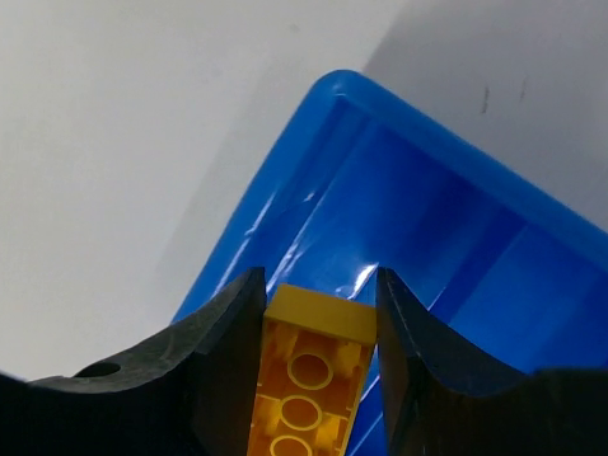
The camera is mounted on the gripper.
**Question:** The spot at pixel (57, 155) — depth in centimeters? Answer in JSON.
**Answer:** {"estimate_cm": 30.9}

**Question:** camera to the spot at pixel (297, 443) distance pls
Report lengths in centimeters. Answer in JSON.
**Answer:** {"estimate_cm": 14.7}

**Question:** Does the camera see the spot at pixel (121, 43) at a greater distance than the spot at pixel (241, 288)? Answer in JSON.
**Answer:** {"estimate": true}

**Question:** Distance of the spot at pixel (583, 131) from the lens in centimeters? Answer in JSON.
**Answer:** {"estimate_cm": 22.4}

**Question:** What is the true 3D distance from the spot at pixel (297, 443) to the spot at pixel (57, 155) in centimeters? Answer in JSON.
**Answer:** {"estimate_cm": 24.3}

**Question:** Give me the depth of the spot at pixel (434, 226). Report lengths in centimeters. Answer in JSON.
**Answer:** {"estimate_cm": 24.6}

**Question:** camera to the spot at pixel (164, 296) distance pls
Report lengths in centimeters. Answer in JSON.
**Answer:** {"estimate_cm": 30.3}

